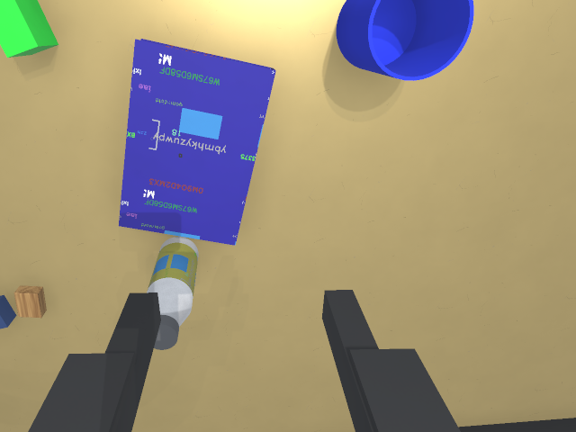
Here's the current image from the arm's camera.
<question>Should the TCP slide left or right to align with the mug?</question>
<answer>right</answer>
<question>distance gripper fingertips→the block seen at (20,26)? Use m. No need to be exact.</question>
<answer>0.32 m</answer>
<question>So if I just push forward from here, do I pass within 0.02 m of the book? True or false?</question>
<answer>false</answer>
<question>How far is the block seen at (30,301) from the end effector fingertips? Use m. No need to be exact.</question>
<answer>0.42 m</answer>
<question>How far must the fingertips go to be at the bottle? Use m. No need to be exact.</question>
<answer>0.23 m</answer>
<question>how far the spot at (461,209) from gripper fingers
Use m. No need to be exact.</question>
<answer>0.41 m</answer>
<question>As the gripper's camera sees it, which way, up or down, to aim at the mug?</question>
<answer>up</answer>
